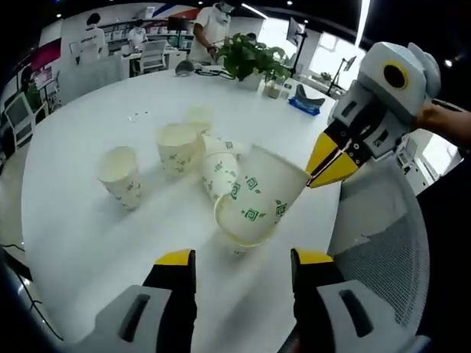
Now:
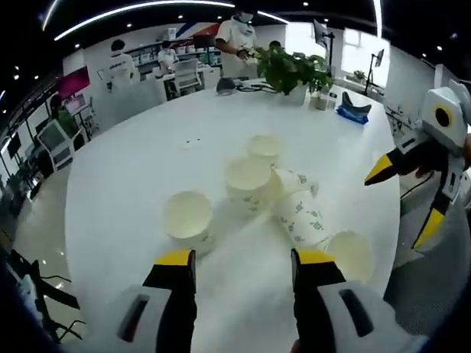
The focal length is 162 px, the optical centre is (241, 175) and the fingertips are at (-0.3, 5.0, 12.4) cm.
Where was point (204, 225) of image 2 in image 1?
[126, 172]
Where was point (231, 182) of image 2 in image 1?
[161, 142]
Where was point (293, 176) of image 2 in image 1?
[220, 142]
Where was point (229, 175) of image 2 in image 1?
[161, 136]
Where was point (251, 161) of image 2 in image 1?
[182, 126]
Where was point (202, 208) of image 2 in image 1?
[130, 159]
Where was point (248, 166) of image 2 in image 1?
[178, 129]
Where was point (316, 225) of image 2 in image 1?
[234, 184]
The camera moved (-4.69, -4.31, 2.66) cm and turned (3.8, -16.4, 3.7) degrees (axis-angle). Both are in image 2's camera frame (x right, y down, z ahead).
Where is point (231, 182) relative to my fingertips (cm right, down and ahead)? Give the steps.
In image 1: (161, 142)
Lens distortion: too large to triangulate
Depth by eye ≈ 23.4 cm
Right of the camera = (x − centre x) × depth ÷ focal length = (231 − 241) × 23.4 ÷ 162 = -1.4 cm
Down from the camera = (y − centre y) × depth ÷ focal length = (182 − 175) × 23.4 ÷ 162 = 1.0 cm
From the fingertips = (right, down, depth) − fingertips = (-1.4, 1.0, 23.4) − (-0.3, 5.0, 12.4) = (-1.1, -4.0, 11.0) cm
Between the fingers? no
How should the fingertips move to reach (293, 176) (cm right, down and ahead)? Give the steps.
In image 1: (220, 142)
Lens distortion: too large to triangulate
Depth by eye ≈ 26.5 cm
Right of the camera ≈ 8.8 cm
Down from the camera ≈ 0.1 cm
From the fingertips = (right, down, depth) − fingertips = (8.8, 0.1, 26.5) − (-0.3, 5.0, 12.4) = (9.1, -4.9, 14.1) cm
Between the fingers? no
